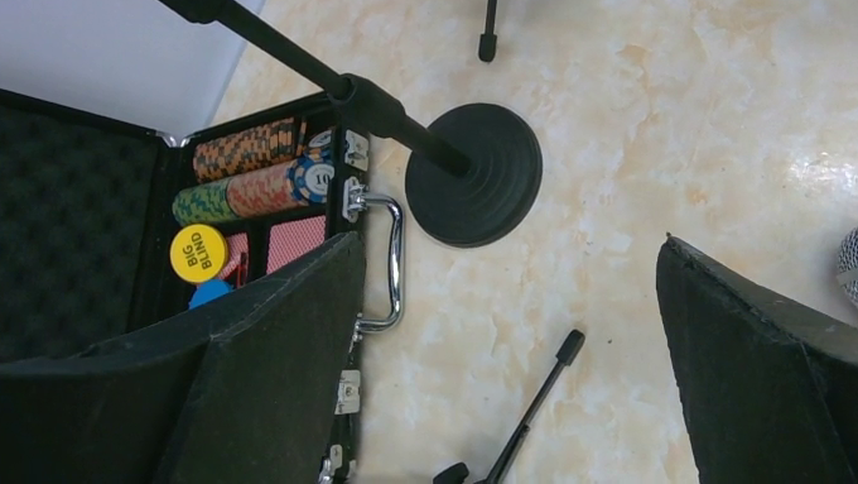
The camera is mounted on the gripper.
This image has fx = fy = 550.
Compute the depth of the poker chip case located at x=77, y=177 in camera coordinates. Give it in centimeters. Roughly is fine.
about 47 cm
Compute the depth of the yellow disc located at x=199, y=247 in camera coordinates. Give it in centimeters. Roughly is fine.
about 47 cm
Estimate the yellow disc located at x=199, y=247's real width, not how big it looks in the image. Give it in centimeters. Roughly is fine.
about 5 cm
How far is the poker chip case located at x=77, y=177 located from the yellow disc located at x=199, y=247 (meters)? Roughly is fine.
about 0.12 m
